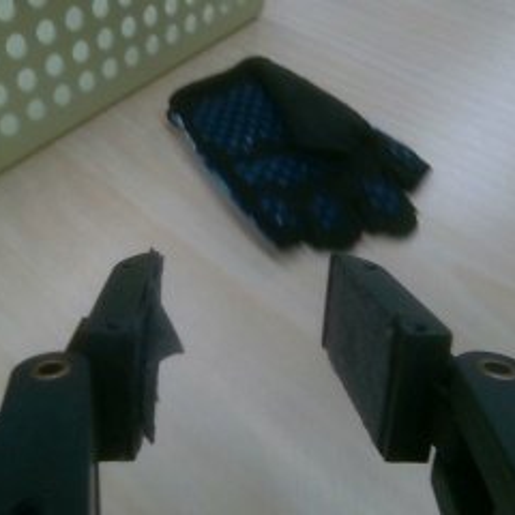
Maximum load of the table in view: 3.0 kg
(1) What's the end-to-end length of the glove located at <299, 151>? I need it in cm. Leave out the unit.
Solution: 13.1
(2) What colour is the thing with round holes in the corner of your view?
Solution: Pale yellowish green.
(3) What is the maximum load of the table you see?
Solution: The table's maximum load is 3.0 kg.
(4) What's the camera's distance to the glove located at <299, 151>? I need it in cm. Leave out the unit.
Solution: 22.0
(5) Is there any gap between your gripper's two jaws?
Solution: Yes, they are open.
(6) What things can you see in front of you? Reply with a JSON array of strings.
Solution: ["fingerless glove", "basket with round holes", "table", "gripper jaws"]
